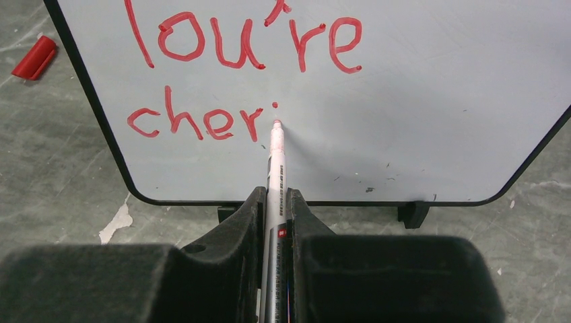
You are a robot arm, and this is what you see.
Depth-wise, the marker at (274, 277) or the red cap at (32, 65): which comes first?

The marker, by the look of it.

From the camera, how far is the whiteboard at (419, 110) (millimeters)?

The camera is 182 millimeters from the whiteboard at (419, 110).

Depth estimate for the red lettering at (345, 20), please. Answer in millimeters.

144 millimeters, roughly.

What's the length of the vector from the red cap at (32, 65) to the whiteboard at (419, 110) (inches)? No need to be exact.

The distance is about 12 inches.

